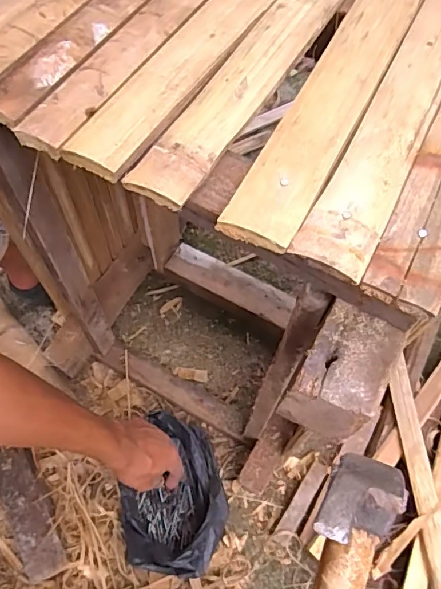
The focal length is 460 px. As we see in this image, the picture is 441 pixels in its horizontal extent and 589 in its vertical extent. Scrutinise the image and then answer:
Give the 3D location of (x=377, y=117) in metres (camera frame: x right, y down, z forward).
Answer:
(0.083, -0.095, 0.266)

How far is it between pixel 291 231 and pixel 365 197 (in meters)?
0.04

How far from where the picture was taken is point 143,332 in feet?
2.45

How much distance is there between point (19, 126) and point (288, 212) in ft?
0.50

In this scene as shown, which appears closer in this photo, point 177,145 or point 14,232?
point 177,145

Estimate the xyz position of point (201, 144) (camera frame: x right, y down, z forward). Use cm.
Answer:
(-1.2, -7.7, 24.7)

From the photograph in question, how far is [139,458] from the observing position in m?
0.52

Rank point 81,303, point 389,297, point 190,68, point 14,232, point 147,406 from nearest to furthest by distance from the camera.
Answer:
1. point 389,297
2. point 190,68
3. point 14,232
4. point 81,303
5. point 147,406

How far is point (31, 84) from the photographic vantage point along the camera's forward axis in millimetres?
263

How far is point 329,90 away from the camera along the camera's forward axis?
272 millimetres

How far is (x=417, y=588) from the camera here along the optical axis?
1.754 ft

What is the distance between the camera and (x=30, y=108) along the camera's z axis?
0.842 feet

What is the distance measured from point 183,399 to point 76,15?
0.51 meters

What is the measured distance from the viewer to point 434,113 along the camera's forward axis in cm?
27.2

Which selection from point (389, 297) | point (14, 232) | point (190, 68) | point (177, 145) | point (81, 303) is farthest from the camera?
point (81, 303)

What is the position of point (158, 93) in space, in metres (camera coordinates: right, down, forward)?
(-0.037, -0.111, 0.264)

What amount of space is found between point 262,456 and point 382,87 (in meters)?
0.45

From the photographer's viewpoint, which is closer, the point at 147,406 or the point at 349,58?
the point at 349,58

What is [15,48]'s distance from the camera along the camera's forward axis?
0.28 metres

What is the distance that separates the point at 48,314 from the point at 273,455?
43.0 cm

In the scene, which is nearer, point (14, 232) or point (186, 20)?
point (186, 20)

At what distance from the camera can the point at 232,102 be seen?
262mm

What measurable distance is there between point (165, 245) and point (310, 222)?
52.1 cm
